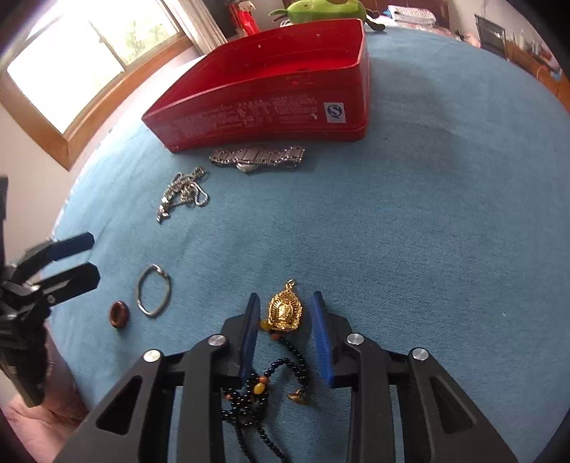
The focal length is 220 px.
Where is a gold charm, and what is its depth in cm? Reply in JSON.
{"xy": [285, 307], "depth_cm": 12.3}
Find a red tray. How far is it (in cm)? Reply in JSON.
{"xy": [299, 81], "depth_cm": 12.3}
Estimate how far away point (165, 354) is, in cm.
13.9
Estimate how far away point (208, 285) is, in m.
0.150
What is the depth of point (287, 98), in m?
0.140
